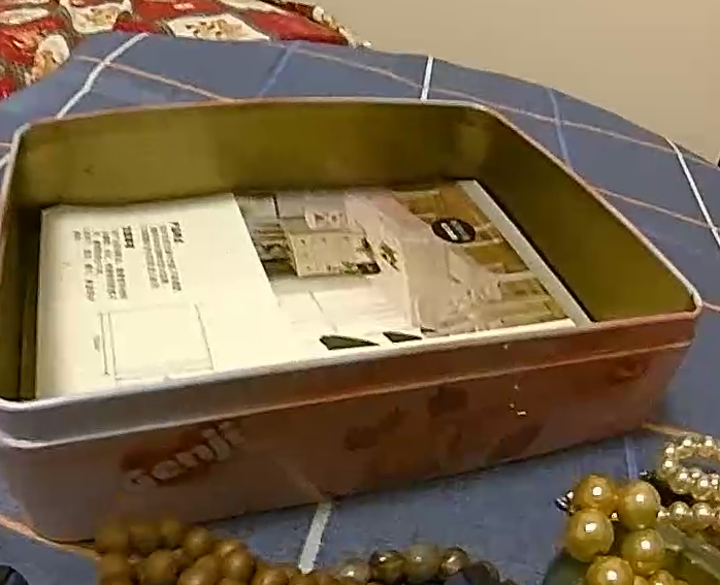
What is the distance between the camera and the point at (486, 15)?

133.0 centimeters

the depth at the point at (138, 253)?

22.7 centimeters

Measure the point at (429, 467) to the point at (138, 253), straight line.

13.4 centimeters

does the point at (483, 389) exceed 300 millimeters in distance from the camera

no

